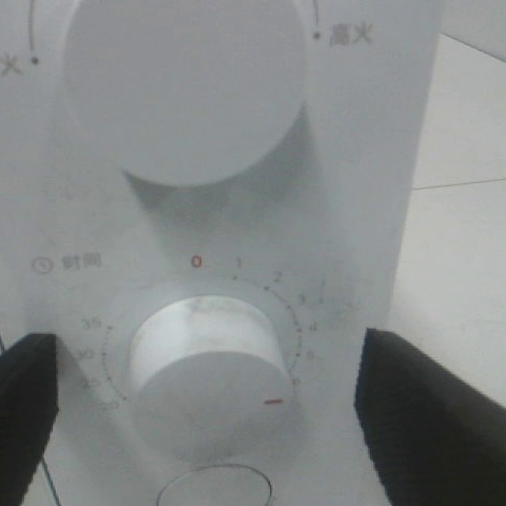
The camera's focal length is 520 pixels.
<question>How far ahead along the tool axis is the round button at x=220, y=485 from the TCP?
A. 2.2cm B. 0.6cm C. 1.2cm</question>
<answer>A. 2.2cm</answer>
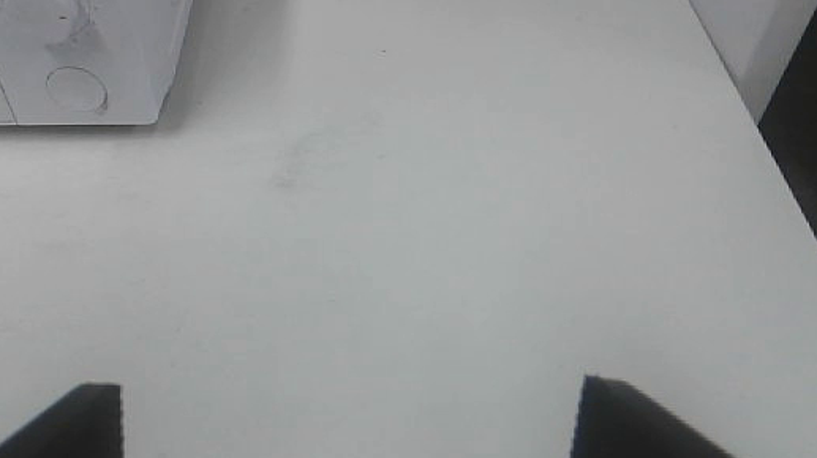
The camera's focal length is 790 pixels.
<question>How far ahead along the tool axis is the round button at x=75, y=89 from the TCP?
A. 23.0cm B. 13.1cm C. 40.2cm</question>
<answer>C. 40.2cm</answer>
